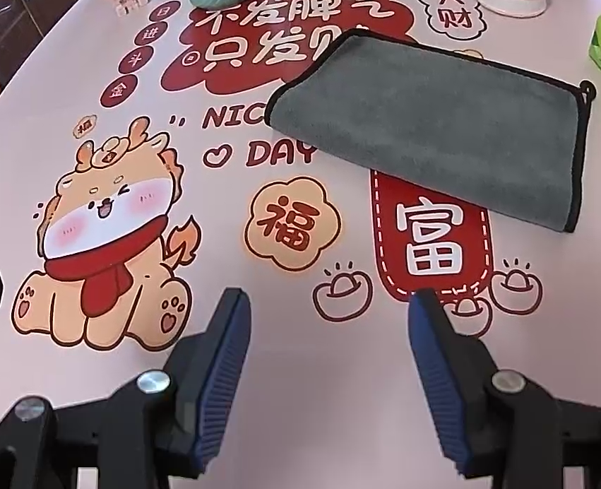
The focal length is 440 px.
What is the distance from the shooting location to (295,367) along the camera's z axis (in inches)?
12.02

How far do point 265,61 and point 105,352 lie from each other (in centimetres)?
36.9

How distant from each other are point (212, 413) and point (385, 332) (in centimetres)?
23.7

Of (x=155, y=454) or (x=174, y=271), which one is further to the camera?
(x=174, y=271)

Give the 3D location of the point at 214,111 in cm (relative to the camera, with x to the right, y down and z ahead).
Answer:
(-9.7, -14.5, 45.7)

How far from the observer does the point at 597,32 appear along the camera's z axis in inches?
14.49

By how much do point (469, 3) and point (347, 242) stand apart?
1.306 ft

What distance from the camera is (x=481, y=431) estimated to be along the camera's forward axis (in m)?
0.072

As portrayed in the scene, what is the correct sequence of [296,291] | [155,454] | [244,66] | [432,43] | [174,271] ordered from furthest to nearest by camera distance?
[244,66] → [432,43] → [174,271] → [296,291] → [155,454]

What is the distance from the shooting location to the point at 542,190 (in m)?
0.307

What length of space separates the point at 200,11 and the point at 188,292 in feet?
1.535

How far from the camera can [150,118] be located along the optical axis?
474 mm

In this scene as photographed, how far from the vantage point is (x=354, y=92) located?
0.415 metres

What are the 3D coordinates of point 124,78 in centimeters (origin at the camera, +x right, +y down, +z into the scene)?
(-24.8, -22.2, 53.2)

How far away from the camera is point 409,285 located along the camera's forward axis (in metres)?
0.319

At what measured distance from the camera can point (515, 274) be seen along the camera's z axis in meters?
0.304

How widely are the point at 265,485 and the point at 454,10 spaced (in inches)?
22.28

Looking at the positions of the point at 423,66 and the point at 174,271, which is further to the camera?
the point at 423,66

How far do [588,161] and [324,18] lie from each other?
37.7 centimetres

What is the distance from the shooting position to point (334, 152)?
1.262ft

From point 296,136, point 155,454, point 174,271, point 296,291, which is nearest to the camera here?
point 155,454

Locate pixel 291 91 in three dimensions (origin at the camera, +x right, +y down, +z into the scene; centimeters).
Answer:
(-1.0, -14.9, 40.4)

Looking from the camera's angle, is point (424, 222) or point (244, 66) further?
point (244, 66)
